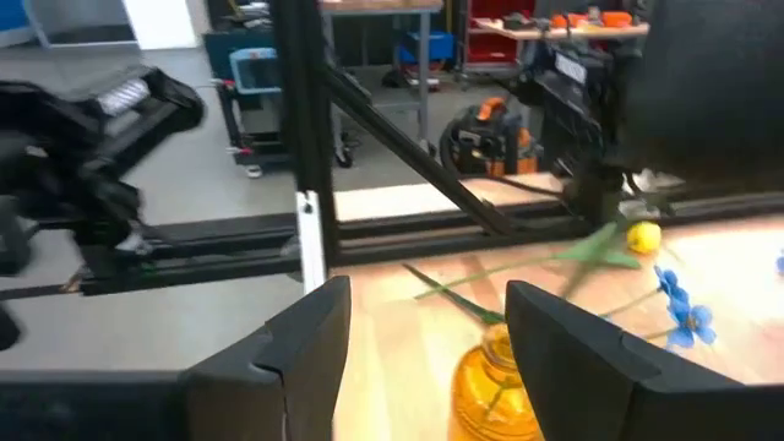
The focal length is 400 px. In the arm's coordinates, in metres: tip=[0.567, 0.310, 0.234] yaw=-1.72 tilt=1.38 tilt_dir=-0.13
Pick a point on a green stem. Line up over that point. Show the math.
Green stem: at (641, 299)
Spot straight below the gripper: below the image
Gap right in the image ≈ 0.230 m
Gap up in the image ≈ 0.231 m
Image right, in the arm's axes = (cos(yaw), sin(yaw)) = (cos(-1.72), sin(-1.72)) = (-0.149, -0.989)
Image up, in the arm's axes = (-sin(yaw), cos(yaw)) = (0.989, -0.149)
Move = gap right × image right + gap up × image up = 0.230 × (-0.149, -0.989) + 0.231 × (0.989, -0.149) = (0.194, -0.262) m
Goal = tip + move = (0.567, 0.310) + (0.194, -0.262) = (0.761, 0.048) m
Length of the move = √(0.194² + (-0.262)²) = 0.326 m
Lined up before the move (within 0.02 m)? 0.326 ≥ 0.02, so no
